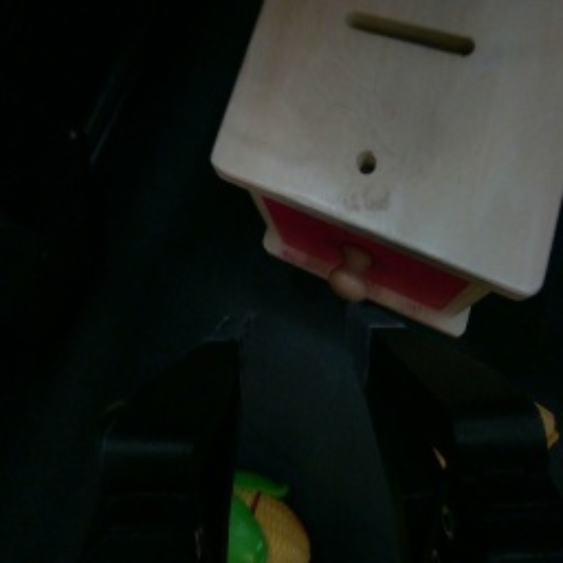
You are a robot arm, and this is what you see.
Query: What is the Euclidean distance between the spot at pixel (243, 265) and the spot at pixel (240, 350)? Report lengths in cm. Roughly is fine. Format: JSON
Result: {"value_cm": 13}
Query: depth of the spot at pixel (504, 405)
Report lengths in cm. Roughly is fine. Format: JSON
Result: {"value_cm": 7}
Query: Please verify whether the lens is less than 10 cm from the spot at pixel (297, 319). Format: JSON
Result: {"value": false}
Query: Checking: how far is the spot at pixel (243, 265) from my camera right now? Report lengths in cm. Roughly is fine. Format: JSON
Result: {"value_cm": 26}
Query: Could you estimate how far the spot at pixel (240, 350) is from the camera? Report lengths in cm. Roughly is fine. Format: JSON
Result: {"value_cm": 13}
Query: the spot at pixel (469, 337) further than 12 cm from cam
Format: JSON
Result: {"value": true}
